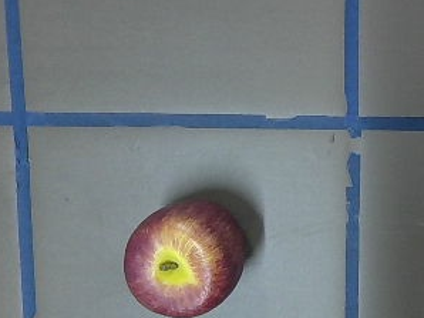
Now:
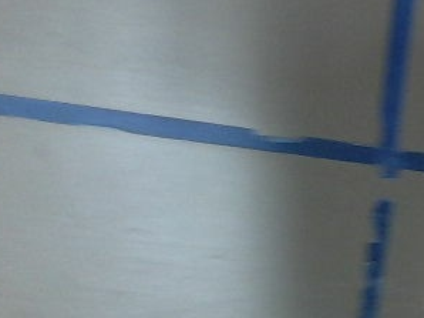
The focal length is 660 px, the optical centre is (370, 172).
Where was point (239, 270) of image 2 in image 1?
[265, 217]
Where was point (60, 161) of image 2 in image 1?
[143, 152]
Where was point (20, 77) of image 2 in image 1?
[117, 100]
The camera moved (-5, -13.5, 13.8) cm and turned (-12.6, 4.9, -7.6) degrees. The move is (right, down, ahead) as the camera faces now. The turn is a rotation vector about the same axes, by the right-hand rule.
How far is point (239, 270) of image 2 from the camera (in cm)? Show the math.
Same point in image 1: (265, 217)
Lens distortion: small
Without the rotation = (265, 217) rotated by (12.6, -4.9, 7.6) degrees = (209, 52)
Shift in y = 52 − 270 = -218 px
Pixels from centre = 52 − 172 = -120 px
Depth = (focal length × move down − pixels from centre × move ahead) ÷ shift = (660 × (-13.5) − (-120) × 13.8) ÷ (-218) = (-8910 − (-1656)) ÷ (-218) = -7254 ÷ (-218) = 33.3 cm
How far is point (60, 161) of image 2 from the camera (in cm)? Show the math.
Same point in image 1: (143, 152)
Lens distortion: small
Without the rotation = (143, 152) rotated by (12.6, -4.9, 7.6) degrees = (83, -36)
Shift in y = -36 − 161 = -197 px
Pixels from centre = -36 − 172 = -208 px
Depth = (focal length × move down − pixels from centre × move ahead) ÷ shift = (660 × (-13.5) − (-208) × 13.8) ÷ (-197) = (-8910 − (-2870.4)) ÷ (-197) = -6039.6 ÷ (-197) = 30.7 cm
